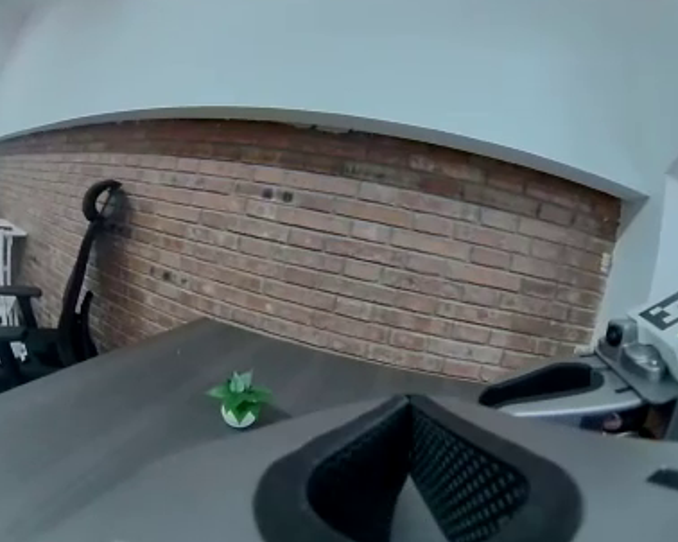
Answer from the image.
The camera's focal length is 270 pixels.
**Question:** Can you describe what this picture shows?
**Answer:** A wide-angle view of a dark table with a small potted plant on it, a black gripper in front, an office chair to the left and a brick wall behind.

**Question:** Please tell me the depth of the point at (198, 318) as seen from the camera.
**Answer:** approximately 92.5 centimeters

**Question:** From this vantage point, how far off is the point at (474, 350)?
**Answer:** approximately 72.7 centimeters

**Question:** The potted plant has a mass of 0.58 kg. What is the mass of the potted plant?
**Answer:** 0.58 kg

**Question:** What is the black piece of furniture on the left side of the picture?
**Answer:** An office chair

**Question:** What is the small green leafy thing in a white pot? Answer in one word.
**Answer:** Plant

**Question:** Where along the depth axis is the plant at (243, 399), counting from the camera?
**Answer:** approximately 43.1 centimeters

